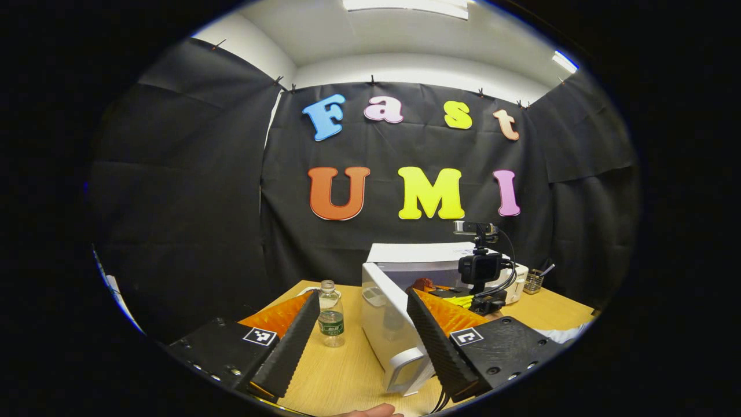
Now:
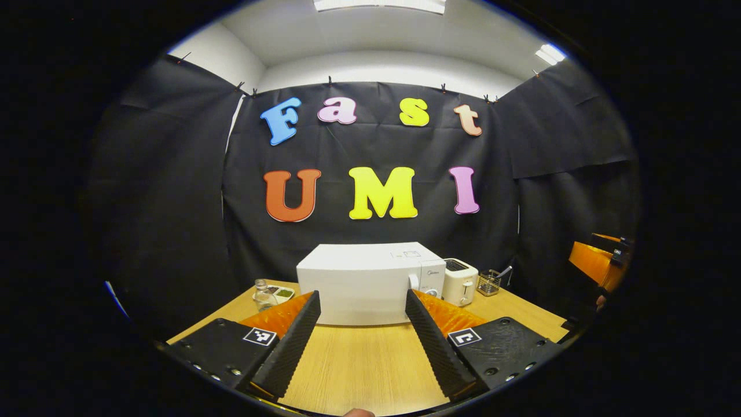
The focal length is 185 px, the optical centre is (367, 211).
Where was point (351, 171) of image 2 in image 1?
[400, 171]
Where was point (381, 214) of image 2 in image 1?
[430, 214]
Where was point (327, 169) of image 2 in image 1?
[376, 168]
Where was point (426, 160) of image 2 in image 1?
[471, 162]
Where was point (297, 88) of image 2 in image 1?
[339, 86]
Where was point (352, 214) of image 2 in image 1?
[401, 214]
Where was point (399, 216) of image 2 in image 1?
[447, 217]
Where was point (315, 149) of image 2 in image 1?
[362, 146]
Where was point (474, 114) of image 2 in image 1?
[511, 119]
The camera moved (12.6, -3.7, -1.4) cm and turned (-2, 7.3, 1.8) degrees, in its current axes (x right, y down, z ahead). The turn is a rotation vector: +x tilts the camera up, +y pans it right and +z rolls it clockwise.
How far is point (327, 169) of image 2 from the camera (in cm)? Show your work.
Same point in image 1: (376, 168)
Lens distortion: too large to triangulate
Depth ≈ 88.2 cm
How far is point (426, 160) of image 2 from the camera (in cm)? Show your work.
Same point in image 1: (471, 162)
Lens distortion: too large to triangulate
Depth ≈ 89.8 cm
